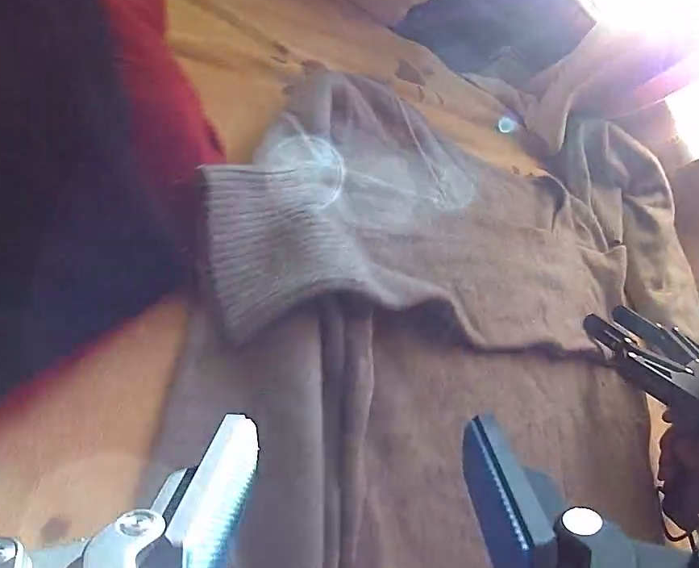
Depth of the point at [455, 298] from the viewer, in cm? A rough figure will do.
It's about 32cm away.
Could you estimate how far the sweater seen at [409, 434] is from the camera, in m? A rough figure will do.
Roughly 0.25m from the viewpoint.
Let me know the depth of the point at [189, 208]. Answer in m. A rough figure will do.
Maybe 0.20m.
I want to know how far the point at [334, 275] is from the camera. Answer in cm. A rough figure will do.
It's 23cm away.
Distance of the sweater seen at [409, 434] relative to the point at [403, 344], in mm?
Roughly 51mm.
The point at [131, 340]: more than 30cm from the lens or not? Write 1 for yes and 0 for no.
0
